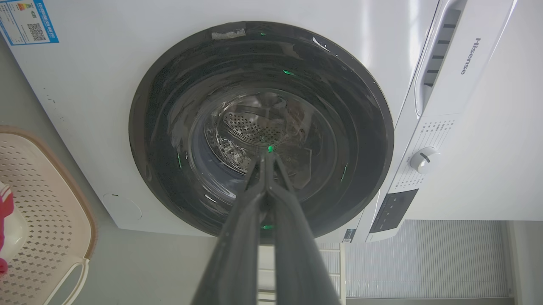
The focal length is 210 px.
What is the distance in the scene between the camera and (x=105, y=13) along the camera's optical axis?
0.319m

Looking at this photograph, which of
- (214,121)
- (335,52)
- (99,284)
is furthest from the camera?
(99,284)

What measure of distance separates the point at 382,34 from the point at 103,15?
44.1 cm

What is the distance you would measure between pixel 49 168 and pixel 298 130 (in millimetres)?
461

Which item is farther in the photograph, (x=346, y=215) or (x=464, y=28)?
(x=346, y=215)

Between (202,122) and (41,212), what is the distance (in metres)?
0.364

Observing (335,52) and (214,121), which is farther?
(214,121)

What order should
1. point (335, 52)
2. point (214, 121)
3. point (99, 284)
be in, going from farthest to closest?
point (99, 284) → point (214, 121) → point (335, 52)

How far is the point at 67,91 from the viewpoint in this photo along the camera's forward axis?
398 mm

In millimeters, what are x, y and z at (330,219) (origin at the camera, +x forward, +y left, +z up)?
(478, -138, -170)

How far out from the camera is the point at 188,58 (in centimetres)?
31.2

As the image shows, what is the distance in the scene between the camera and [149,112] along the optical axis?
1.200 ft

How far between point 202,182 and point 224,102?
202mm

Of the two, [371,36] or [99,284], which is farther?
[99,284]

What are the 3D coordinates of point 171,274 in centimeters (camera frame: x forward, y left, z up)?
(93.2, 45.4, -59.0)

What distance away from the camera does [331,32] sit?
308 mm

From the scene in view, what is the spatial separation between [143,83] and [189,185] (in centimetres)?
23.2

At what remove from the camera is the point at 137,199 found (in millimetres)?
542

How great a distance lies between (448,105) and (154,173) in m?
0.597

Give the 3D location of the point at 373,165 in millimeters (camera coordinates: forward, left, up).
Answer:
(407, -203, -39)

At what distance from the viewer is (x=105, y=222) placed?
0.594 m

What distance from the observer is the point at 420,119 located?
39.6cm

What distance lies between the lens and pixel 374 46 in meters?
0.318
